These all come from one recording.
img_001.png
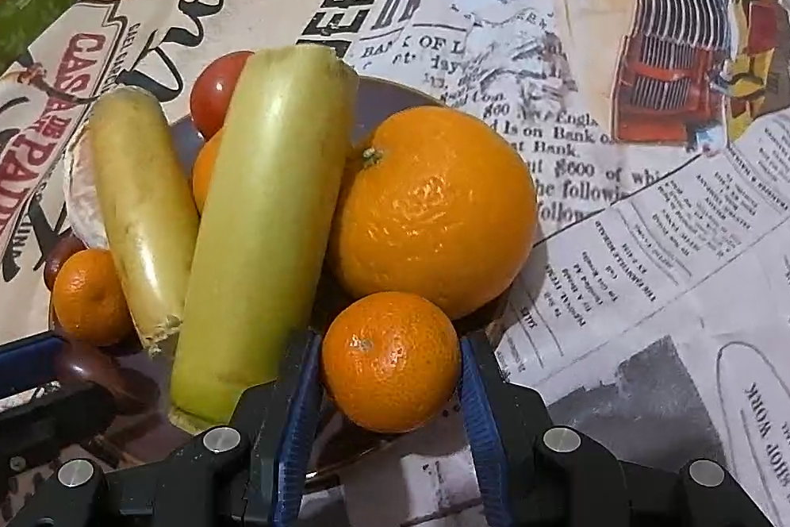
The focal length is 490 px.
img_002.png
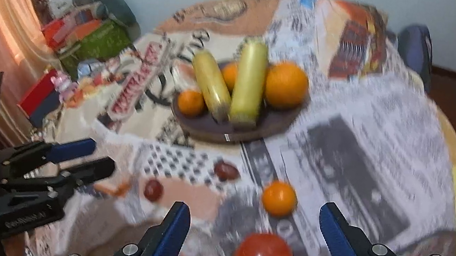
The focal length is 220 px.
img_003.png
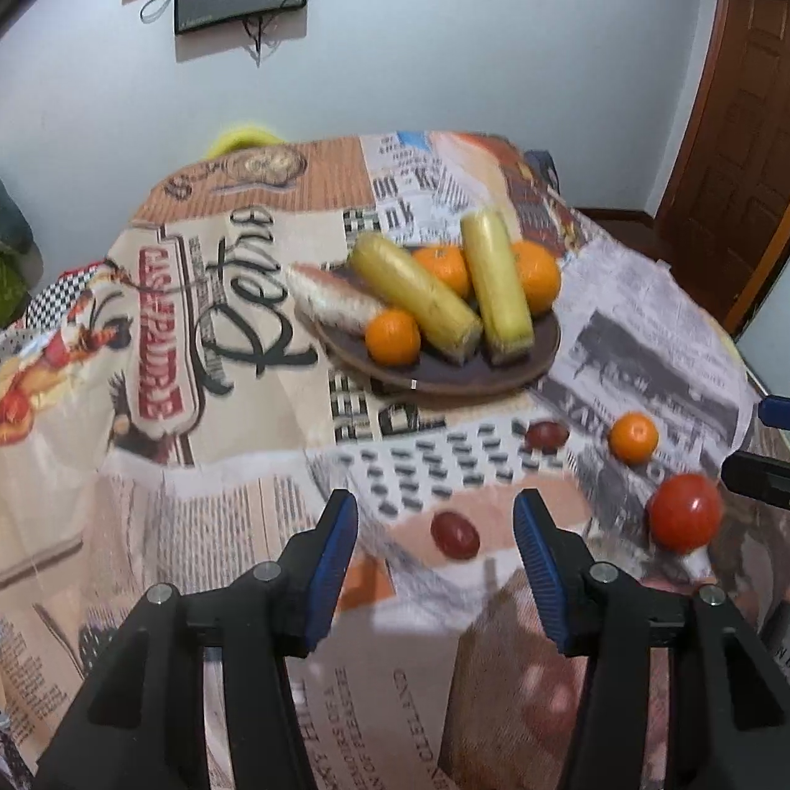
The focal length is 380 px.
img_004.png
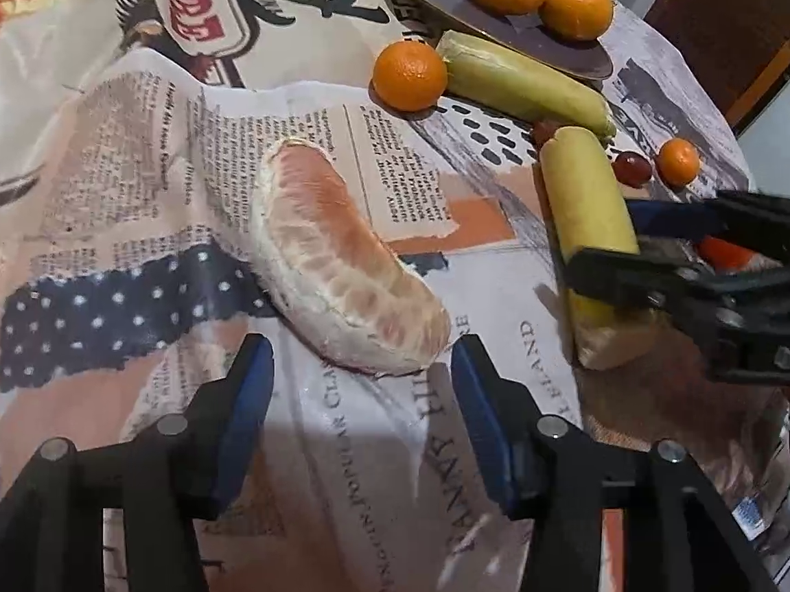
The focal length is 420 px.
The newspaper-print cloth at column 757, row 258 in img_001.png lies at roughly 14 cm from the camera.
